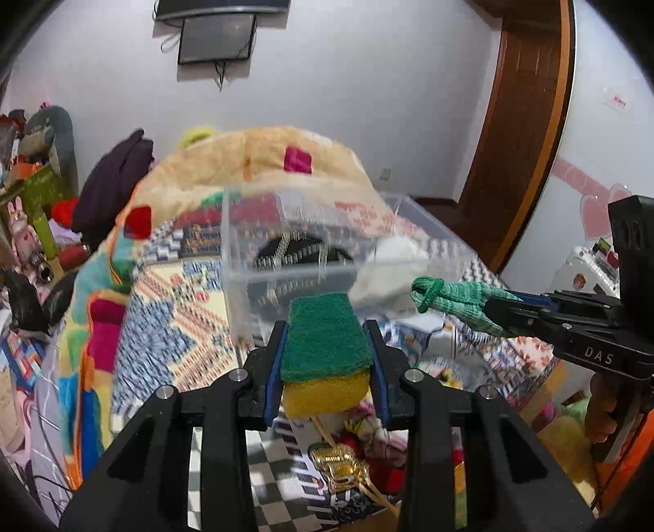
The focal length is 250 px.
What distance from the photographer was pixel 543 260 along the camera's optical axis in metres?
0.902

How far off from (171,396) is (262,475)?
106 millimetres

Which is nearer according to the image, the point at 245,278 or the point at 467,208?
the point at 245,278

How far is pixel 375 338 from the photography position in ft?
0.332

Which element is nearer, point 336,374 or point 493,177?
point 336,374

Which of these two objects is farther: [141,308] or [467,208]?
[467,208]

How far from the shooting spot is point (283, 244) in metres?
0.262

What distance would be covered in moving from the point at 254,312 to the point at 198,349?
0.064 meters

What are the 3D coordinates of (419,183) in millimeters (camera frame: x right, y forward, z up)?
(779, 1954, 684)

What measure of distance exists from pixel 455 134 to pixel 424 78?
1.982 ft

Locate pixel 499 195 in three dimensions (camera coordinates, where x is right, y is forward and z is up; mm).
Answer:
(1391, 1632, 554)

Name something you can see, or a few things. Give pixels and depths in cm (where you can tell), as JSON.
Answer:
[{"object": "dark garment", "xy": [119, 180], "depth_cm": 50.5}, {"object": "sponge", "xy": [325, 348], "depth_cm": 9.5}, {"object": "wooden door", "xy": [523, 122]}, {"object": "clear plastic bin", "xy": [245, 282]}, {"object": "glove", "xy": [454, 300], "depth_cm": 16.2}, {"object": "fluffy tan blanket", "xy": [262, 151], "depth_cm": 63.4}]

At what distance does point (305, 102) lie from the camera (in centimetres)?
127.3

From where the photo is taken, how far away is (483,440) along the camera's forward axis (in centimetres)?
4.7

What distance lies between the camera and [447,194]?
2.152 m

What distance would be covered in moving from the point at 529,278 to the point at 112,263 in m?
1.619

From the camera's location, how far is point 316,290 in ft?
0.623

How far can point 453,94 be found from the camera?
147.3 centimetres
